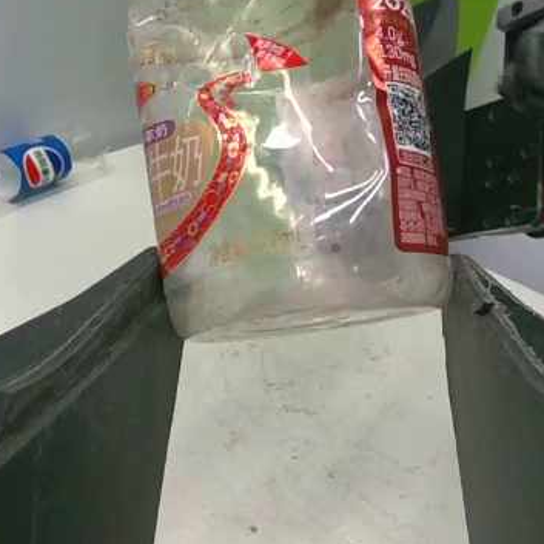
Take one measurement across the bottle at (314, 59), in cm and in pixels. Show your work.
Actual size ≈ 5.5 cm
Edge pixels: (135, 86), (417, 45)
Size in the image = √((417 - 135)² + (86 - 45)²) = 285 px
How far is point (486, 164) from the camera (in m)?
0.236
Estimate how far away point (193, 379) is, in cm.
57.1
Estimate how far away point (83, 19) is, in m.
0.806
